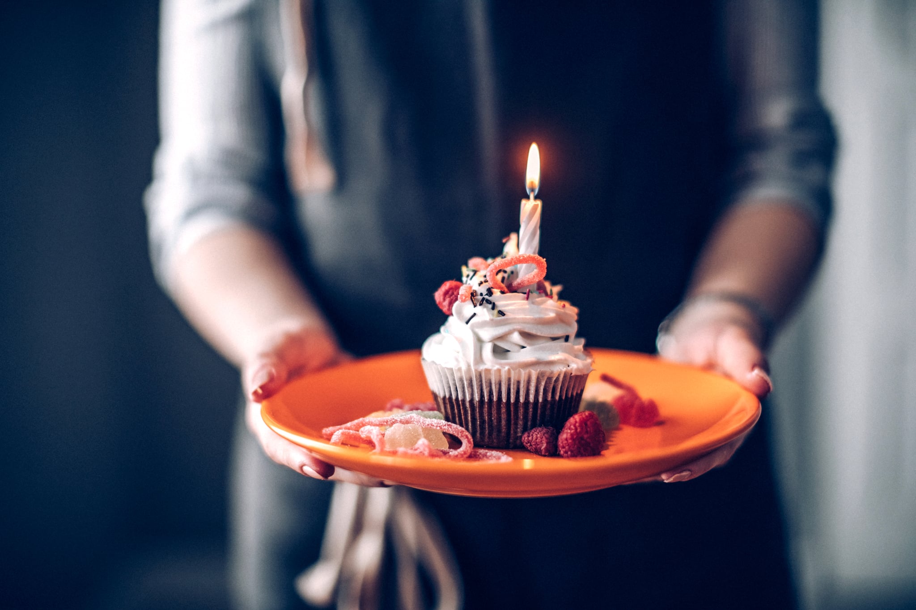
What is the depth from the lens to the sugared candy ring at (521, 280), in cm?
46.2
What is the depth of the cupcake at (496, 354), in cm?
47.0
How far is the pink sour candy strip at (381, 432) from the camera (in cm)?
43.6
